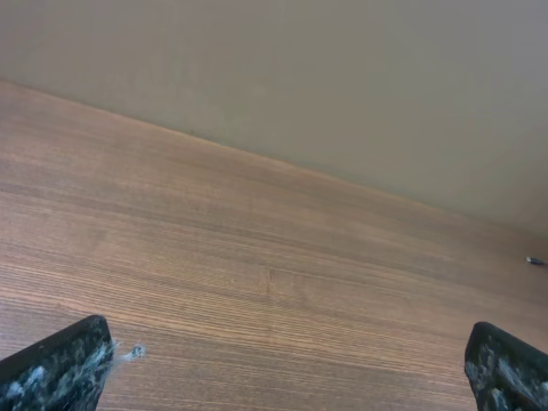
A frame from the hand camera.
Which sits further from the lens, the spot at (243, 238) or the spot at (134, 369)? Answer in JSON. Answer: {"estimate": "spot at (243, 238)"}
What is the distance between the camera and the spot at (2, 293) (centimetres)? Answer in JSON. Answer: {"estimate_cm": 27.3}
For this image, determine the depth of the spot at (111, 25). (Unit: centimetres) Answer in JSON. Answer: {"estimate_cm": 52.1}
